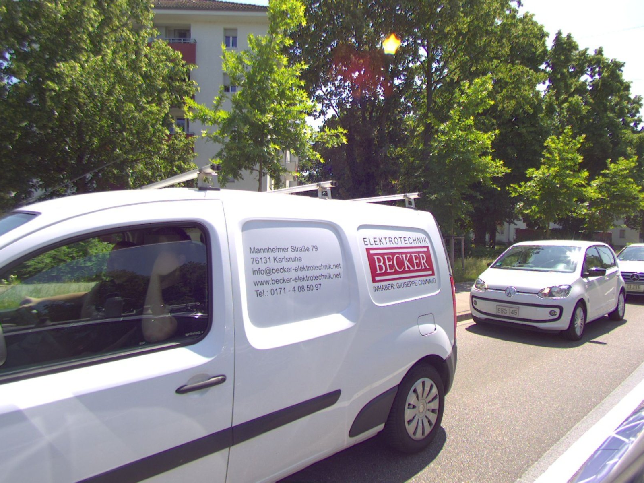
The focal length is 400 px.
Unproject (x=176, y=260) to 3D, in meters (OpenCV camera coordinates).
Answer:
(-0.74, 0.09, 1.99)

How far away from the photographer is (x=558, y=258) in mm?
8607

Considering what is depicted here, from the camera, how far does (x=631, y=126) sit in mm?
34950

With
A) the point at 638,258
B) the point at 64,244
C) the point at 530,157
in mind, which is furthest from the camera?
the point at 530,157

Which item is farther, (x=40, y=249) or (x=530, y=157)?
(x=530, y=157)

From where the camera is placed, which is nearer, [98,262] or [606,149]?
[98,262]

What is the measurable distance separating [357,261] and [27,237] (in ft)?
5.69

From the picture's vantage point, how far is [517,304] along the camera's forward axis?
251 inches

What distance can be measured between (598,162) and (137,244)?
39869 mm

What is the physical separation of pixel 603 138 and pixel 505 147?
1319 centimetres

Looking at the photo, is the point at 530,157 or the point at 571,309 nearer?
the point at 571,309

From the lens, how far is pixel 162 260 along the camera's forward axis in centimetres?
182

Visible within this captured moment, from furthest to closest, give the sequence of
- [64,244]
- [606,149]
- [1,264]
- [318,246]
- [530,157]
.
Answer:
[606,149], [530,157], [318,246], [64,244], [1,264]

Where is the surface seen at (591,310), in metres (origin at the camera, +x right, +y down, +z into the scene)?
(4.14, 1.03, 6.40)

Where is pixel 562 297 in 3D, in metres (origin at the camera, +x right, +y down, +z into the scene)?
(3.51, 0.79, 6.05)

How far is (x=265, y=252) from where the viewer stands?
208 centimetres

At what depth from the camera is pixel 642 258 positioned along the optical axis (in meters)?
11.8

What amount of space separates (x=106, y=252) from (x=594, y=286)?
23.7ft

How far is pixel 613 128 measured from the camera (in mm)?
32547

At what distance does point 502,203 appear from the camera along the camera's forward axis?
83.6 ft

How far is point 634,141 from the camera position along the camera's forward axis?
3351 cm

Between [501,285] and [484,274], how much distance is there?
0.47m

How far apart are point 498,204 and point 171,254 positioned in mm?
26208
